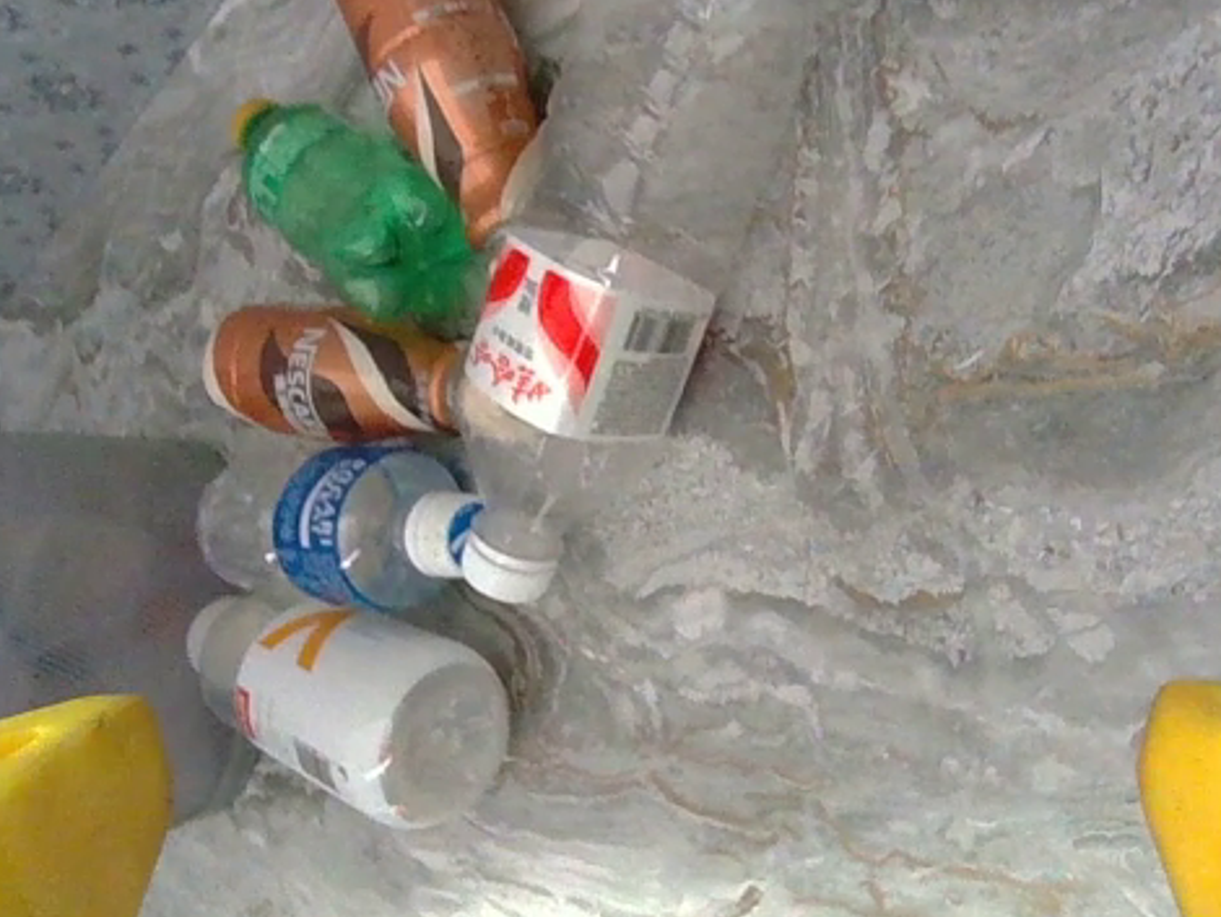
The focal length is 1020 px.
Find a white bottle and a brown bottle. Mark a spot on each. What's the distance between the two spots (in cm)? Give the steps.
White bottle: at (362, 702), depth ≈ 35.3 cm
Brown bottle: at (419, 3), depth ≈ 36.8 cm
Difference across the image ≈ 25.0 cm
Depth difference = 36.8 - 35.3 = 1.5 cm
Distance = √(difference across the image² + depth difference²) = √(25.0² + 1.5²) = 25.0 cm
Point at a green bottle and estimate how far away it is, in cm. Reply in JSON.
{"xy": [362, 211], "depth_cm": 38.5}
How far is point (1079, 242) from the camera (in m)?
0.260
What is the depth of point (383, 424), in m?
0.397
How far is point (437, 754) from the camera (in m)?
0.362
